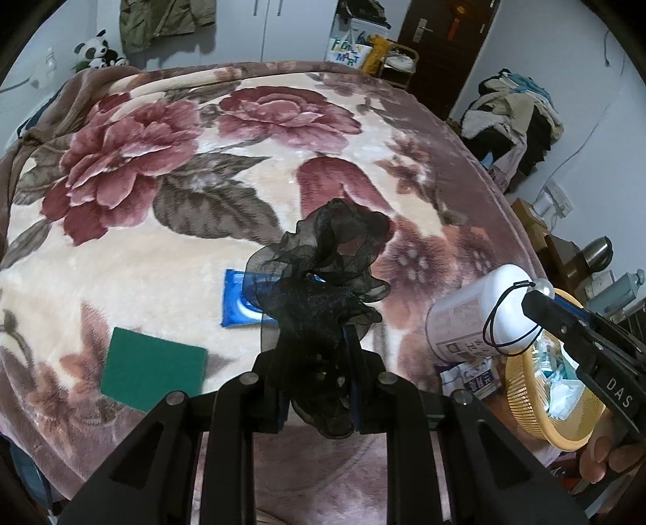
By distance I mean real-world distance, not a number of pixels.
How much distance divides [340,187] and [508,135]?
144.0cm

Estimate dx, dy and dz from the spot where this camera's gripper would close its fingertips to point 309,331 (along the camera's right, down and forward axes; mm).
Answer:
(-5, -10, -33)

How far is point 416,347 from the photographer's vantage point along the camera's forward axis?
12.15 inches

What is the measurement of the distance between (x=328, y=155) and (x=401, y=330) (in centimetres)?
39.0

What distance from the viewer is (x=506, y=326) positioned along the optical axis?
0.201 metres

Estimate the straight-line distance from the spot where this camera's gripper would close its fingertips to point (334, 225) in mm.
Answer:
58

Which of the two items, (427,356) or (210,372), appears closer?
(210,372)

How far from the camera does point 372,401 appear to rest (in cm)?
7.2

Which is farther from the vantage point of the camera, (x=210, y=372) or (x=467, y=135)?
(x=467, y=135)

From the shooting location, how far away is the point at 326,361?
100mm

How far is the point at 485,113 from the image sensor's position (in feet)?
3.682

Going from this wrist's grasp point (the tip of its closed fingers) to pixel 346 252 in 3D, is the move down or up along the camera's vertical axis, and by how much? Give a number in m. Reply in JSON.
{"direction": "up", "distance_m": 0.043}

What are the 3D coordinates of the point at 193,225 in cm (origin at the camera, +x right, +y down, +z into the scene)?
(-21.4, -7.3, 36.9)

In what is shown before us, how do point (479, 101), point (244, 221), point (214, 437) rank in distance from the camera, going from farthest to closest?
point (479, 101), point (244, 221), point (214, 437)

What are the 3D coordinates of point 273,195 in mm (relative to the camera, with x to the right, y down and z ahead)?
(-84, -128, 410)

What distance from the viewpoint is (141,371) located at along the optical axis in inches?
9.07

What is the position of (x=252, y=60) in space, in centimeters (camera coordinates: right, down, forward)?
(-42.9, -128.0, 107.9)

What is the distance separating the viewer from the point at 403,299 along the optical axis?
1.095 ft

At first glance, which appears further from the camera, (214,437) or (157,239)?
(157,239)

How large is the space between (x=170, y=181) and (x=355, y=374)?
1.637 ft

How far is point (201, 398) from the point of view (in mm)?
71

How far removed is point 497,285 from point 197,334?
1.158 ft

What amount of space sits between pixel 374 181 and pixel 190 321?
413 mm

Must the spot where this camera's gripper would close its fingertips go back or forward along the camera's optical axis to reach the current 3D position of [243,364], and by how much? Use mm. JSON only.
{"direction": "forward", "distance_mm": 144}

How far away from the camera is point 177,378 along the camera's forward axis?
0.240m

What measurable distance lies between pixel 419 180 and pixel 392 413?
1.775 feet

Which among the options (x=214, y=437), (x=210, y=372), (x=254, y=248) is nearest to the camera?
(x=214, y=437)
